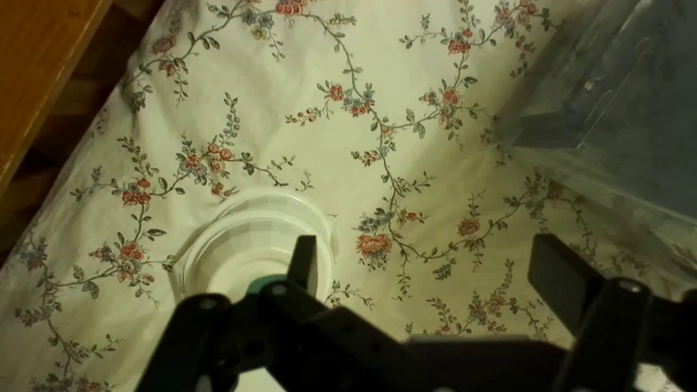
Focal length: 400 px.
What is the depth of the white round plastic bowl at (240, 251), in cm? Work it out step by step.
Actual size ≈ 13.5 cm
Edges: (184, 256), (332, 254)
Size in the image = √((332 - 184)² + (256 - 254)²) = 148 px
Depth = focal length × actual size / size in the image = 400 × 13.5 / 148 = 36.5 cm
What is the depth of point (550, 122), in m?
0.384
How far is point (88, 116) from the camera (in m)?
0.349
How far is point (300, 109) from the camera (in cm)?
37.7
